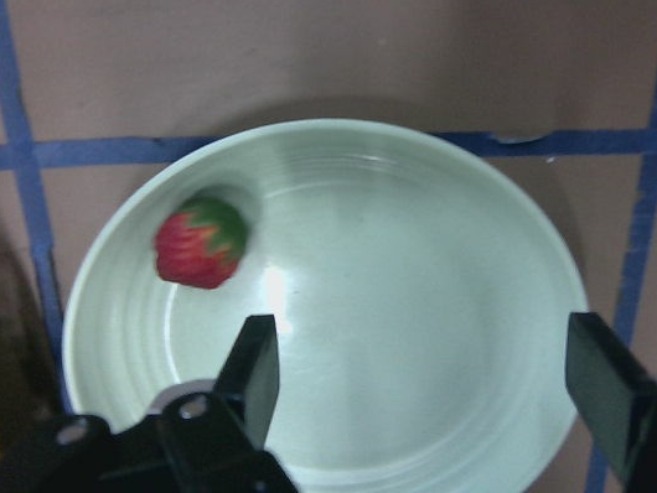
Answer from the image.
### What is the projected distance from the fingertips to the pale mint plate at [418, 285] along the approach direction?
7.0 centimeters

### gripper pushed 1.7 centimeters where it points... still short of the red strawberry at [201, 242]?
Yep

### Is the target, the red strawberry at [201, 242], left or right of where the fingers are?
Left

